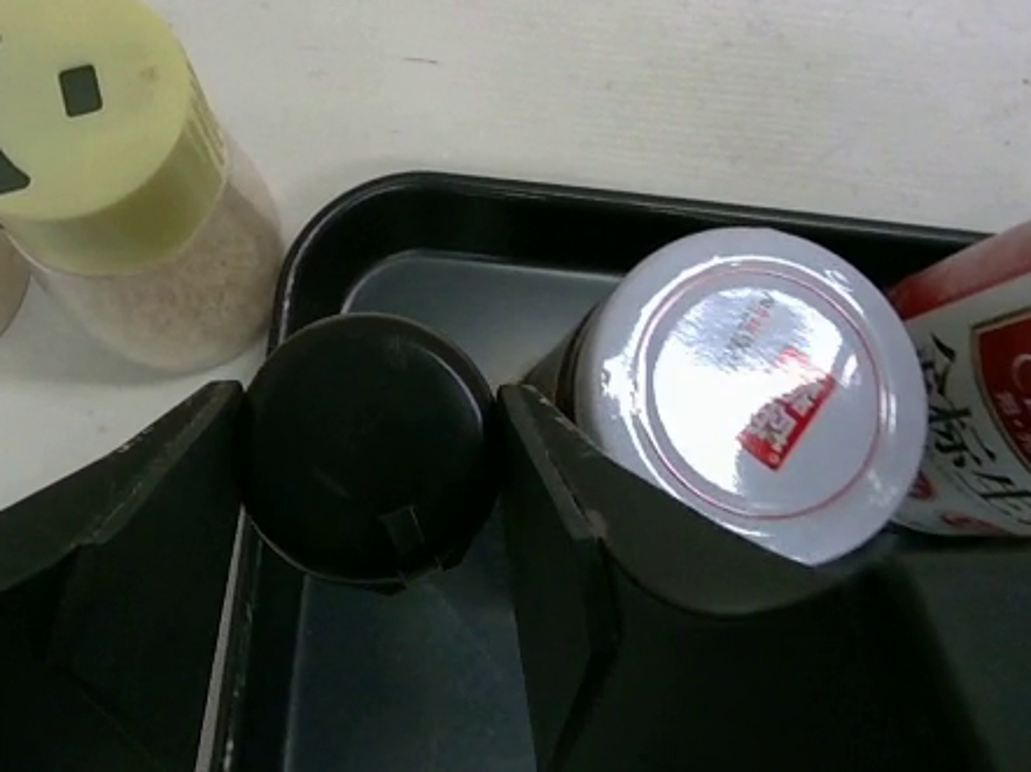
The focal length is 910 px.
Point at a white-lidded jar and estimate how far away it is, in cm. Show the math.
Pixel: (745, 372)
Edge pixels: (618, 290), (913, 478)
Size in pixels = sqrt((913 - 618)^2 + (478 - 290)^2) = 350 px
True size ≈ 6.1 cm
Distance from the camera = focal length * true size / size in pixels = 910 * 6.1 / 350 = 15.9 cm
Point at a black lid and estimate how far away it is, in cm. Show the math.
Pixel: (365, 467)
Edge pixels: (366, 316), (366, 584)
Size in pixels = 584 - 316 = 268 px
True size ≈ 3.9 cm
Distance from the camera = focal length * true size / size in pixels = 910 * 3.9 / 268 = 13.2 cm
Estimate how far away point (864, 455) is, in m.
0.158
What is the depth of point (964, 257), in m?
0.189
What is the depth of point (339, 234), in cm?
24.5
